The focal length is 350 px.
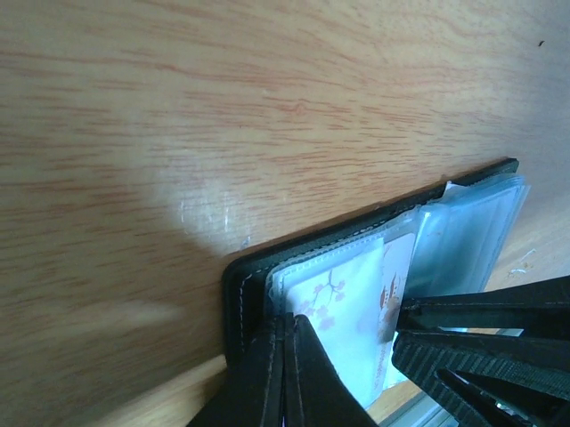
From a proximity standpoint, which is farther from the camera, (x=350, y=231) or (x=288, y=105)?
(x=350, y=231)

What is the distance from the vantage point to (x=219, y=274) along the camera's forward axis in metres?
0.08

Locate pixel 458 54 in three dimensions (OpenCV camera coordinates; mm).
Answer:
(54, -48, 106)

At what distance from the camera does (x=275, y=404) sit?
0.06 m

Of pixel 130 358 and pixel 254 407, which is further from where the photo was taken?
pixel 130 358

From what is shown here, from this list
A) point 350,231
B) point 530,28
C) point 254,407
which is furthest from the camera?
point 530,28

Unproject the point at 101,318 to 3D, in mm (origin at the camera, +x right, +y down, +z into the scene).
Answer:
(-35, 21, 68)

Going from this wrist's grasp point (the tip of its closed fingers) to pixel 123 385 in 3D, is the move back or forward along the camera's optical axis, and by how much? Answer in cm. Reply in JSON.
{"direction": "back", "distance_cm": 1.8}

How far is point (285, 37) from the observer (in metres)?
0.07

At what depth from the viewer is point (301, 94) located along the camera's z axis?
76 millimetres

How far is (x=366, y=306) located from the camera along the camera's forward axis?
115 mm

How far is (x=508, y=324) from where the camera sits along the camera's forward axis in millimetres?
132

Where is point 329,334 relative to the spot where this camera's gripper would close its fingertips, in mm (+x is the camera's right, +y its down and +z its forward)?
(14, 4, 12)

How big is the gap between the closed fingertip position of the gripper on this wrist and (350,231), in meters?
0.03

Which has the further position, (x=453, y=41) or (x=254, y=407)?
(x=453, y=41)

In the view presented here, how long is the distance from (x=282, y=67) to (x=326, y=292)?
0.06 m

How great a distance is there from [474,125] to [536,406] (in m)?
0.11

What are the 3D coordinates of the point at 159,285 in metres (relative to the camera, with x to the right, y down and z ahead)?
(-0.026, 0.016, 0.073)

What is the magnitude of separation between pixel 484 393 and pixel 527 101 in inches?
4.92

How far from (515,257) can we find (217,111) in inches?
10.09

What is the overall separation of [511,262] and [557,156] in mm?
77

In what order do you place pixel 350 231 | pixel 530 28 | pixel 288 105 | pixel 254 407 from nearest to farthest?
1. pixel 254 407
2. pixel 288 105
3. pixel 350 231
4. pixel 530 28

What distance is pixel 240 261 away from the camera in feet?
0.27

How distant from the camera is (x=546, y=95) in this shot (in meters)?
0.16

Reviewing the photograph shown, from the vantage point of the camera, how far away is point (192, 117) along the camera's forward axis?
63 millimetres

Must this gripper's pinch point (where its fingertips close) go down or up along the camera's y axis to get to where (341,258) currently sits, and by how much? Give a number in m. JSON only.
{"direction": "up", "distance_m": 0.020}

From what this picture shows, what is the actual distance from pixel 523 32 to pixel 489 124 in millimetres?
33
